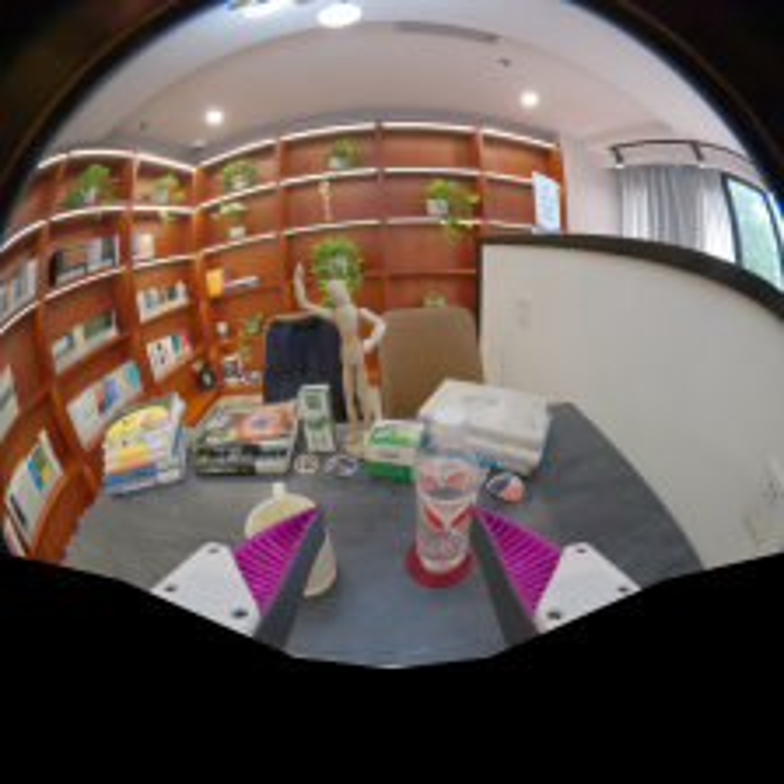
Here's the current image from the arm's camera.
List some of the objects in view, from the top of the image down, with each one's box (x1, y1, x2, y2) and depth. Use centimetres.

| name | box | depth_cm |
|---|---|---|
| green potted plant | [326, 140, 360, 168] | 175.0 |
| green potted plant | [217, 158, 259, 192] | 167.5 |
| green potted plant | [424, 178, 480, 242] | 191.7 |
| green potted plant | [214, 203, 248, 238] | 189.3 |
| green potted plant | [312, 234, 364, 308] | 209.2 |
| wooden mannequin figure | [294, 262, 385, 458] | 47.7 |
| brown chair | [378, 304, 483, 420] | 111.8 |
| green potted plant | [234, 312, 262, 364] | 232.3 |
| green and white box | [298, 385, 336, 452] | 55.1 |
| clear plastic bottle | [413, 406, 480, 574] | 26.6 |
| green and white box | [364, 420, 424, 483] | 48.8 |
| round sticker | [326, 455, 357, 476] | 55.9 |
| round sticker | [294, 455, 318, 476] | 56.1 |
| round sticker | [486, 472, 525, 500] | 47.5 |
| cream mug | [245, 483, 336, 595] | 33.4 |
| red round coaster | [406, 542, 472, 588] | 34.7 |

